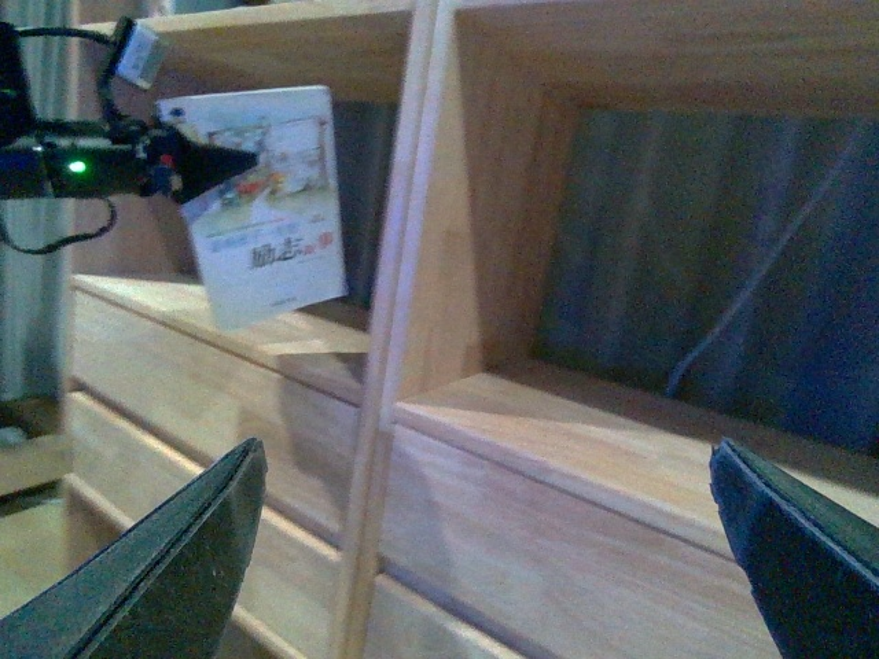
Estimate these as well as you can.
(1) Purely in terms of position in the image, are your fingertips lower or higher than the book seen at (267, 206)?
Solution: Lower.
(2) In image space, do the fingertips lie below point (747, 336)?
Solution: Yes.
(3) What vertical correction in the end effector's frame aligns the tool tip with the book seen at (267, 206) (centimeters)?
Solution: 7.6 cm down.
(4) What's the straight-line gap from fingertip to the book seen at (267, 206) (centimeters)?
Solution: 44.7 cm.
